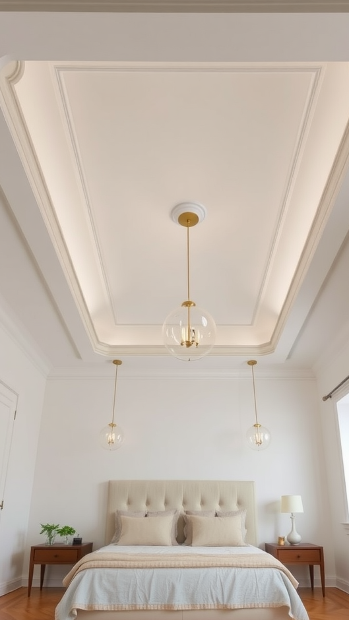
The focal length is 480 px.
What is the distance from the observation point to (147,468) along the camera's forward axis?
600 centimetres

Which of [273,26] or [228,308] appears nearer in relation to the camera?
[273,26]

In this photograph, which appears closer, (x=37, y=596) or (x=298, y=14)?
(x=298, y=14)

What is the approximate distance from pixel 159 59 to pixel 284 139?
1.13 m

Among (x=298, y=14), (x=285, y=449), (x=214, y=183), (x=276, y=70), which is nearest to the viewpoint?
(x=298, y=14)

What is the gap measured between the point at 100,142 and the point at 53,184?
0.50 meters

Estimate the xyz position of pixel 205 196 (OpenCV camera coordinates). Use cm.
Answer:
(23, -86, 365)

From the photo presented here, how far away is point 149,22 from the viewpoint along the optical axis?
2047 mm

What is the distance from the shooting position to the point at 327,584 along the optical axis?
545 cm

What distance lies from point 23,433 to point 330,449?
143 inches

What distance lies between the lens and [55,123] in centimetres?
295

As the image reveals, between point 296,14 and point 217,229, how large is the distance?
6.88 feet

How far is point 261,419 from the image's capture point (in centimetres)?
622

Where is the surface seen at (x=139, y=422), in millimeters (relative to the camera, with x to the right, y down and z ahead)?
(-446, 1438, 6206)

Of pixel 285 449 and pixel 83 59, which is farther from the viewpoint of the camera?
pixel 285 449

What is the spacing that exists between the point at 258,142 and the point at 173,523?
427 cm

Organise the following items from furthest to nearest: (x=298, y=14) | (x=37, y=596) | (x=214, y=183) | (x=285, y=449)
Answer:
(x=285, y=449)
(x=37, y=596)
(x=214, y=183)
(x=298, y=14)

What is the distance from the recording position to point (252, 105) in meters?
2.89

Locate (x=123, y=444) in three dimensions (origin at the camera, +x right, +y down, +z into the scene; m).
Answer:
(-0.65, 1.69, 6.10)

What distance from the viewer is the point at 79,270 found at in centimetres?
453

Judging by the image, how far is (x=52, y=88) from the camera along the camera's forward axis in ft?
8.96

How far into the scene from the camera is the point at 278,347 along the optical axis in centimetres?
558

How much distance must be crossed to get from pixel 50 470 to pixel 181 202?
12.9ft
